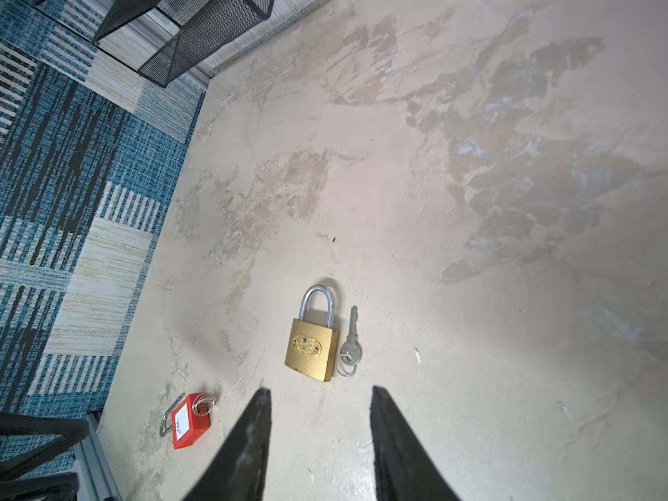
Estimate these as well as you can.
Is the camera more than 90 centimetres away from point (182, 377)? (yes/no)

No.

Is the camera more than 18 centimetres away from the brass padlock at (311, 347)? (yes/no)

Yes.

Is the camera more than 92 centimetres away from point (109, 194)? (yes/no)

No.

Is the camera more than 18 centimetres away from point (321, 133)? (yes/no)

Yes.

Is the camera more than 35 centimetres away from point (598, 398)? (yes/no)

No.

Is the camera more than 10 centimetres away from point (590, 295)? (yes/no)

Yes.

